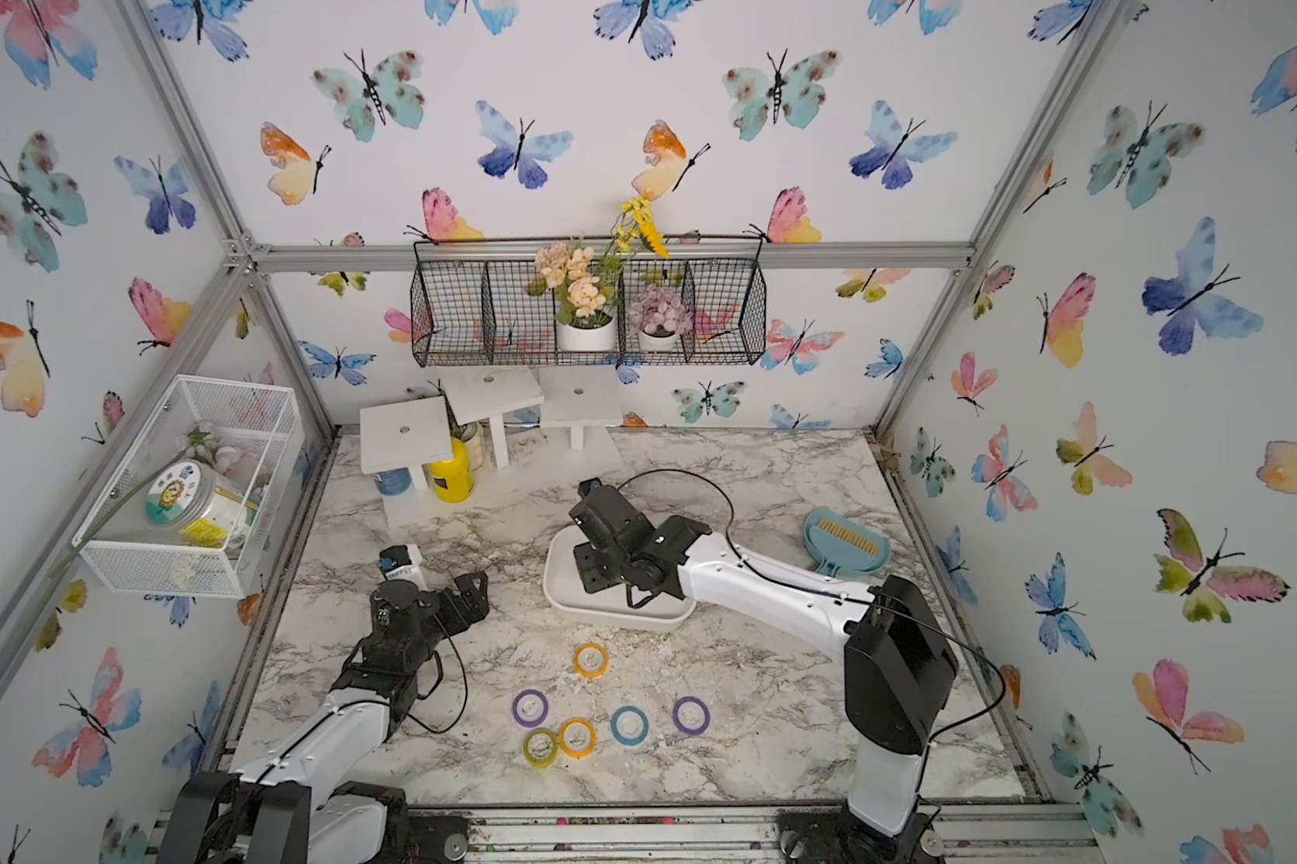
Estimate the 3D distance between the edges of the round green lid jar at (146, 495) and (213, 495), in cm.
8.4
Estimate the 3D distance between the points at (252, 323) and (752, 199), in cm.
86.0
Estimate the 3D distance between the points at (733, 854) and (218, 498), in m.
0.766
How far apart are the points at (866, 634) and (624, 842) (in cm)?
48.4
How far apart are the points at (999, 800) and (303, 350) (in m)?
1.344
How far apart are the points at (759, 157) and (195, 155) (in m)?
0.806
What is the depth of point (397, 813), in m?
0.671
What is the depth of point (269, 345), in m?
1.065
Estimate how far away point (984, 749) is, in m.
0.834
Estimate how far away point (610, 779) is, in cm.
81.3
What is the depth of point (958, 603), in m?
1.030
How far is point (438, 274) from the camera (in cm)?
95.7
